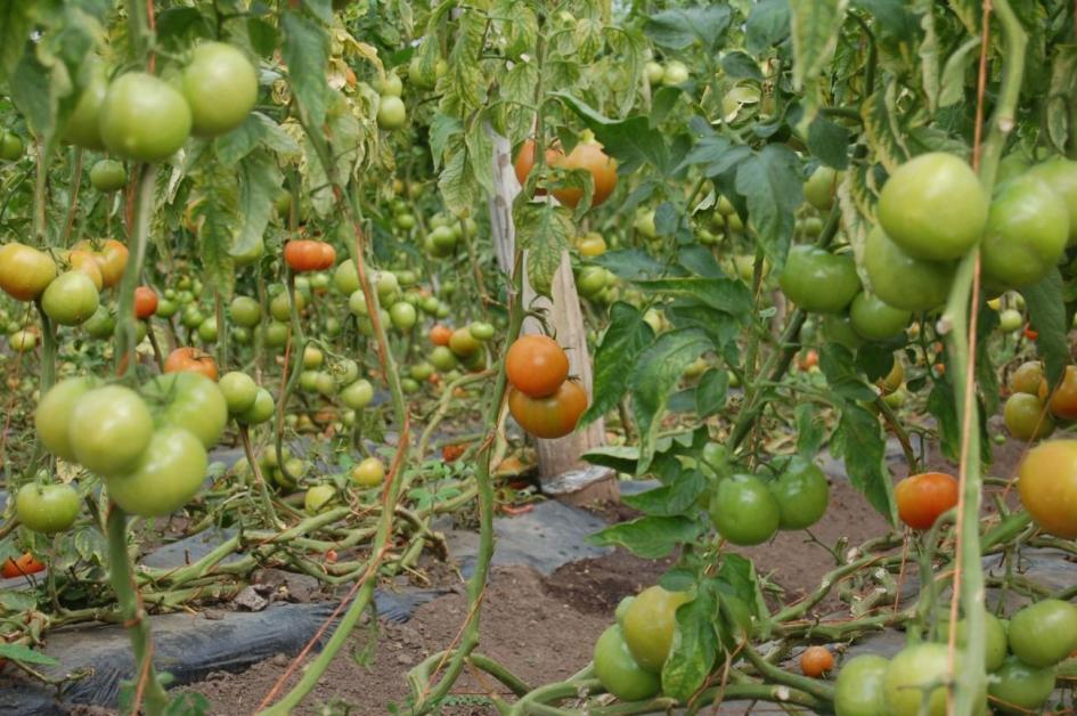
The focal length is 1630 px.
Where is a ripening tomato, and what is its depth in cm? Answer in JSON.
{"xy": [933, 208], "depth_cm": 103.5}
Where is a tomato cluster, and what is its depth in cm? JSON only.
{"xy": [137, 436], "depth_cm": 104.6}
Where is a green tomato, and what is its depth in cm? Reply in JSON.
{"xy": [1024, 234], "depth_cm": 107.8}
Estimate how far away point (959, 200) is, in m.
1.034
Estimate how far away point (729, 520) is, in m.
1.313
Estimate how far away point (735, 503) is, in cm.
131.3
